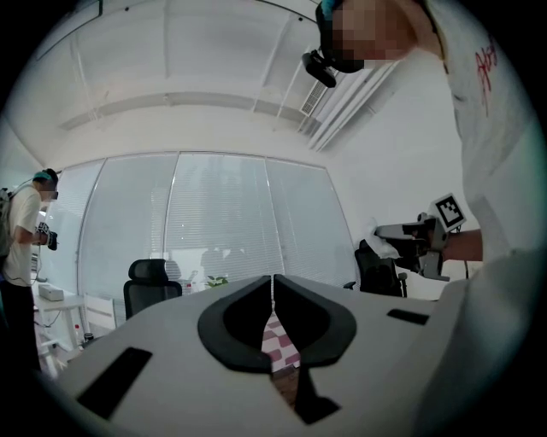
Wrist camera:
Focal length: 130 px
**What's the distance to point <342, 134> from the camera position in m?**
2.06

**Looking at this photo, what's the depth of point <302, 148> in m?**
2.09

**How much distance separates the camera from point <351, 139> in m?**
1.88

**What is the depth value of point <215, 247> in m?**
1.09

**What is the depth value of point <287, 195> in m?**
1.60

